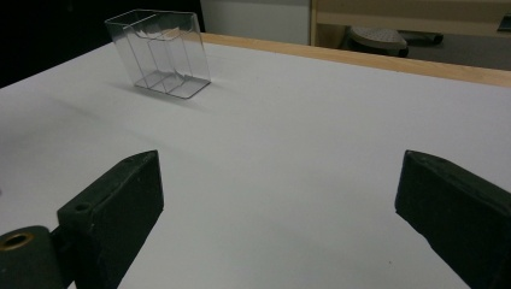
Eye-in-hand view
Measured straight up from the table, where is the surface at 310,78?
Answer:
It's 0.0cm up.
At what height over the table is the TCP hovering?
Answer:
The tips are 11.0cm up.
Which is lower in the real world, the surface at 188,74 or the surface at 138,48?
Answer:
It's the surface at 188,74.
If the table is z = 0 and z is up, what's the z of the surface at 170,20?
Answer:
Its height is 8.9cm.
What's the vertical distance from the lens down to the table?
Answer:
The camera is at 19.1cm.
